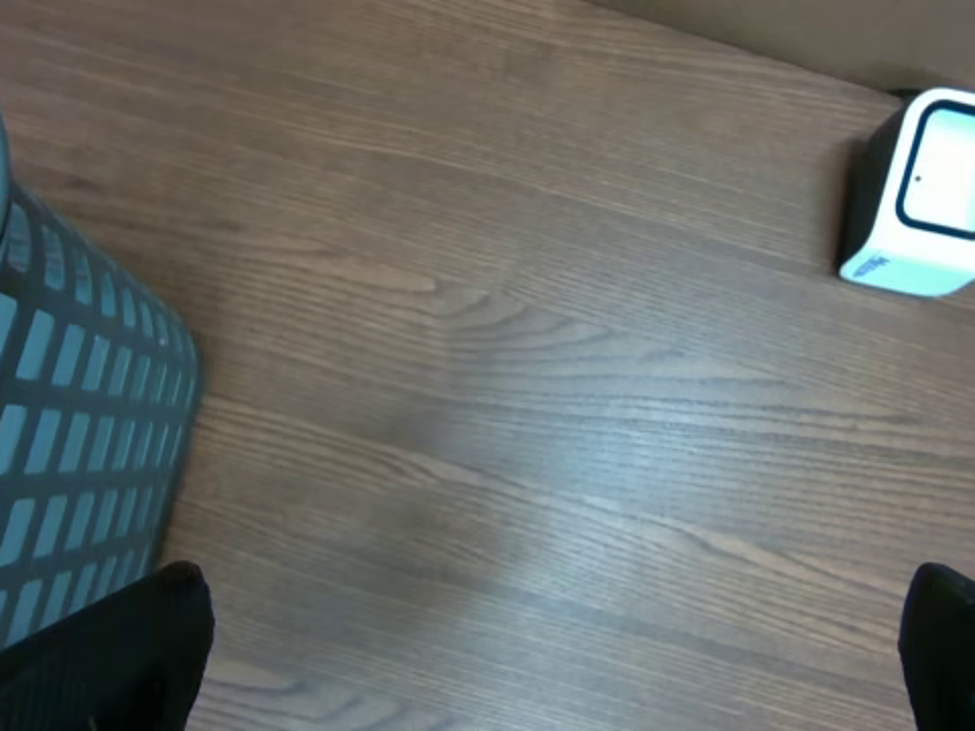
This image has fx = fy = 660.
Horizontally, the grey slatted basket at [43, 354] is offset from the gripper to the left.
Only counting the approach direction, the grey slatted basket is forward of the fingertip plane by 6.1 inches.
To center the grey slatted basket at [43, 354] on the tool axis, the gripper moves 7.5 inches to the left and 1.3 inches down.
